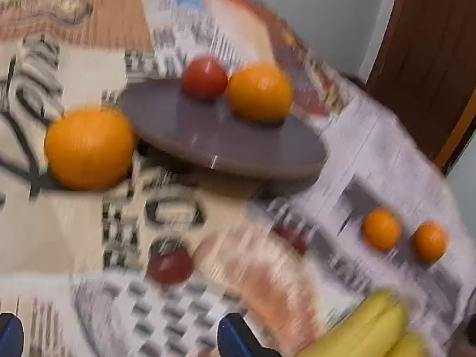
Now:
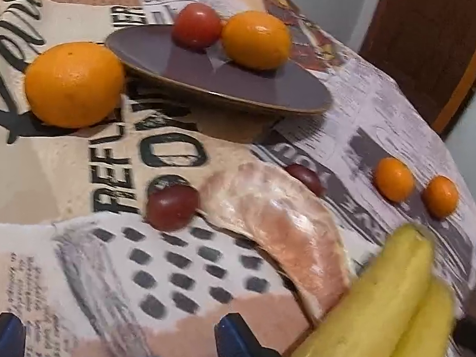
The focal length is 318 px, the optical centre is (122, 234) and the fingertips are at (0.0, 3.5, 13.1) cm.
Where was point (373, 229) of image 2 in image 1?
[354, 280]
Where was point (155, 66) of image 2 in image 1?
[164, 125]
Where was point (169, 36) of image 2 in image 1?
[178, 90]
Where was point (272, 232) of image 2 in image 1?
[254, 290]
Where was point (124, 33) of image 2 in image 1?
[136, 89]
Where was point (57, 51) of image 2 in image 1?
[74, 118]
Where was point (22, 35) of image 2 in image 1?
[41, 84]
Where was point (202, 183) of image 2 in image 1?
[197, 244]
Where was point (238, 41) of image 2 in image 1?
[241, 97]
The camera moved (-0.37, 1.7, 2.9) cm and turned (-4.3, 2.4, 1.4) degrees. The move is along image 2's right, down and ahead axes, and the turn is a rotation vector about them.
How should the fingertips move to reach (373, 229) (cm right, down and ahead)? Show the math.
Match in image 1: (354, 280)
Lens distortion: too large to triangulate
Depth ≈ 15.4 cm
Right of the camera ≈ 15.9 cm
Down from the camera ≈ -0.3 cm
Offset = (right, down, depth) − fingertips = (15.9, -0.3, 15.4) − (0.0, 3.5, 13.1) = (15.9, -3.8, 2.3) cm
Would the fingertips close on that exact spot? no
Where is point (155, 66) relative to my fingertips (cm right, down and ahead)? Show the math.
Match in image 1: (164, 125)
Lens distortion: too large to triangulate
Depth ≈ 21.9 cm
Right of the camera ≈ 2.6 cm
Down from the camera ≈ -12.9 cm
Offset = (right, down, depth) − fingertips = (2.6, -12.9, 21.9) − (0.0, 3.5, 13.1) = (2.6, -16.4, 8.8) cm
Would the fingertips close on that exact spot? no
